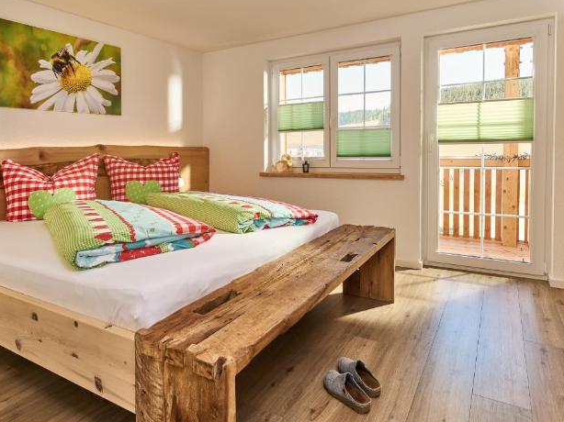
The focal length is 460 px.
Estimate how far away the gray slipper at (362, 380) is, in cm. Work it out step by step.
Opposite edges: (338, 359), (381, 394)
True span across the line of sight ≈ 23.5 cm
Span in the image = sqrt((381 - 338)^2 + (394 - 359)^2) = 55 px
Distance from the camera = focal length * true span / span in the image = 460 * 23.5 / 55 = 196.5 cm
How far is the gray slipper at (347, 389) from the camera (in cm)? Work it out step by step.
Opposite edges: (324, 376), (371, 406)
True span across the line of sight ≈ 22.6 cm
Span in the image = sqrt((371 - 324)^2 + (406 - 376)^2) = 56 px
Distance from the camera = focal length * true span / span in the image = 460 * 22.6 / 56 = 185.6 cm
